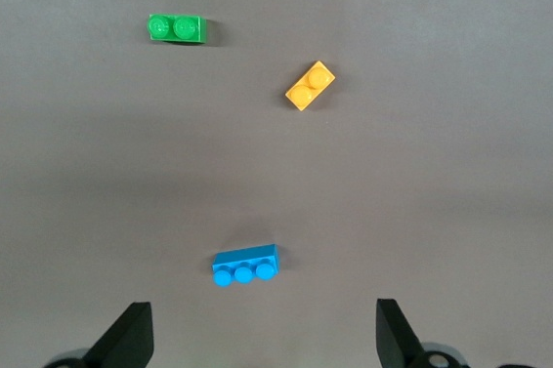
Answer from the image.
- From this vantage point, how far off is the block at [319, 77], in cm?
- Somewhere near 48.5 centimeters.
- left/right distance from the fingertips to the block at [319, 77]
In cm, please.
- From here, 4.6 centimeters right.
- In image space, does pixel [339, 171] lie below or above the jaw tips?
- In the image, pixel [339, 171] is above the jaw tips.
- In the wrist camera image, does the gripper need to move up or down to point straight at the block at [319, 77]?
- Up, in its own frame.
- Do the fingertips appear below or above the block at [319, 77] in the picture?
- In the picture, the fingertips are below the block at [319, 77].
